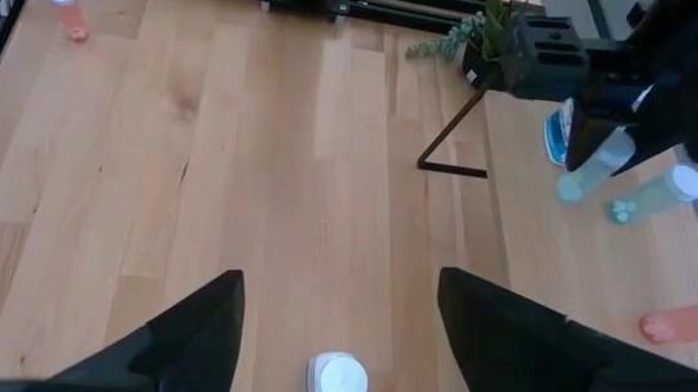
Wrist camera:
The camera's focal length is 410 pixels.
Operator: Should a planner that only sees the right half of the picture be able to grasp the pink-red bottle near x=680, y=324?
Robot: Yes
Operator: In a Ken Burns effect going from the pink-red bottle near x=680, y=324 to the white bottle near x=339, y=382, does the view drift left or right?
Robot: Left
